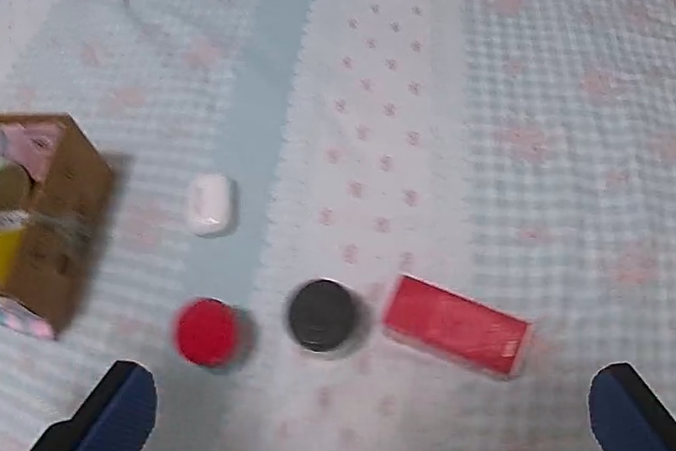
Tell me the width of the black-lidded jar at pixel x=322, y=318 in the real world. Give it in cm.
I'd estimate 5.4 centimeters.
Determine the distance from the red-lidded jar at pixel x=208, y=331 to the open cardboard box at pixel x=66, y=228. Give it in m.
0.155 meters or so.
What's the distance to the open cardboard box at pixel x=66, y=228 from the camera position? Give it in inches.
Maybe 14.9 inches.
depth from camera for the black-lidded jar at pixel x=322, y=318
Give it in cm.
It's 34.8 centimeters away.
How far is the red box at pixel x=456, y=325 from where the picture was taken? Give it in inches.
Around 13.5 inches.
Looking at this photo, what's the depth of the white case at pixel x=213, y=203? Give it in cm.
Depth: 42.8 centimeters.
